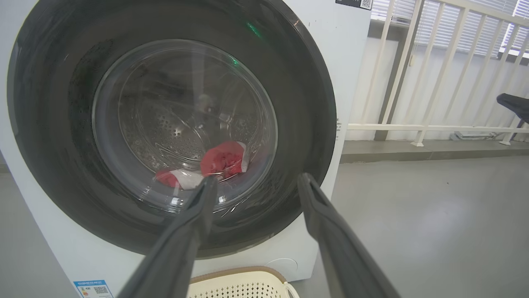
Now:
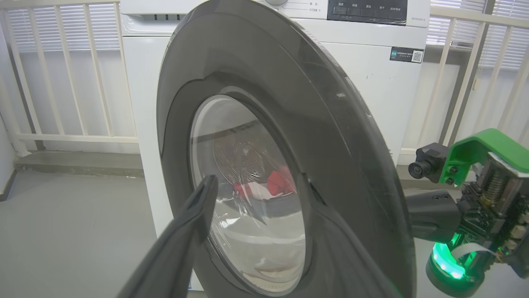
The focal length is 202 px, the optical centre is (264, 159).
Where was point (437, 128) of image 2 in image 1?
[378, 105]
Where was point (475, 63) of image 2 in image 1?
[412, 39]
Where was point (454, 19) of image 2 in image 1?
out of view
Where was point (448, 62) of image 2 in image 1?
[388, 37]
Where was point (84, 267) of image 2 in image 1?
out of view
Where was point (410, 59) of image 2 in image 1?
[358, 4]
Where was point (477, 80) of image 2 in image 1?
[413, 57]
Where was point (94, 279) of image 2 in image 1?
out of view
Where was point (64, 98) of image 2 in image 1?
out of view
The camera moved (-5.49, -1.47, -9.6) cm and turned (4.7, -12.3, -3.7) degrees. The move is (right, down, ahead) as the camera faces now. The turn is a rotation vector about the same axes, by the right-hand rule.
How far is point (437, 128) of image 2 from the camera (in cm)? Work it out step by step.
Same point in image 1: (378, 105)
Lens distortion: too large to triangulate
Depth by eye ≈ 145.5 cm
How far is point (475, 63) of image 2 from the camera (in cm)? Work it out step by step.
Same point in image 1: (412, 39)
Lens distortion: too large to triangulate
Depth by eye ≈ 126.1 cm
